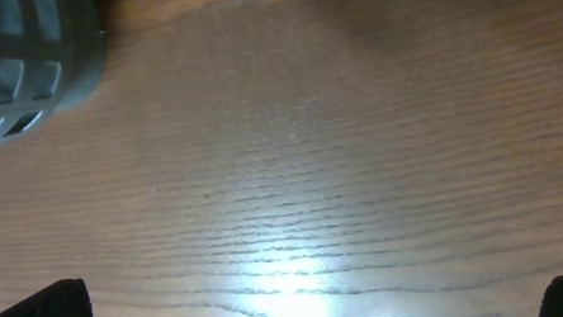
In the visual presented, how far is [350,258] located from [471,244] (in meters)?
0.065

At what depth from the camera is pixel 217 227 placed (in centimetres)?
24.6

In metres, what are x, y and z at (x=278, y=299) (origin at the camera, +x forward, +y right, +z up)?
(0.245, -0.001, -0.084)

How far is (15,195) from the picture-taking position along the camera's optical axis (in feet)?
0.916

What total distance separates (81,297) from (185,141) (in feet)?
0.502

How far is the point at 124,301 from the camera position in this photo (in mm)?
273

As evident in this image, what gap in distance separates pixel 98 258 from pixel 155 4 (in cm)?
16.0

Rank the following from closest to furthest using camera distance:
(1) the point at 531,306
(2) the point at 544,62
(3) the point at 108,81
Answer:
(2) the point at 544,62, (1) the point at 531,306, (3) the point at 108,81

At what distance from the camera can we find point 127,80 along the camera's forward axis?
0.802 feet

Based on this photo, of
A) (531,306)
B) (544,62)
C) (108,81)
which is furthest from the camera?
(108,81)

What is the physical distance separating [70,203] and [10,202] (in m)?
0.044

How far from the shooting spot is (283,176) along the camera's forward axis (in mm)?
230

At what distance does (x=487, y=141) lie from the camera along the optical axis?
0.652 feet

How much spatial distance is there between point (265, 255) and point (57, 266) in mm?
143

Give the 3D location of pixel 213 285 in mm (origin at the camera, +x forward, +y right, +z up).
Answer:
(254, -41, -78)

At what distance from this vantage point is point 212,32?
0.226m

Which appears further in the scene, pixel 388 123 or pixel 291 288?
pixel 291 288

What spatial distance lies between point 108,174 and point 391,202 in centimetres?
16.9

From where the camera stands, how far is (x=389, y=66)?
0.205m

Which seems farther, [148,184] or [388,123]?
[148,184]

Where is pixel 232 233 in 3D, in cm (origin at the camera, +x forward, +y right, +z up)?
(24.4, -2.8, -4.4)

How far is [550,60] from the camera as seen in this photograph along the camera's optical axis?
18.5 centimetres

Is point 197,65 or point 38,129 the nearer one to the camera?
point 197,65
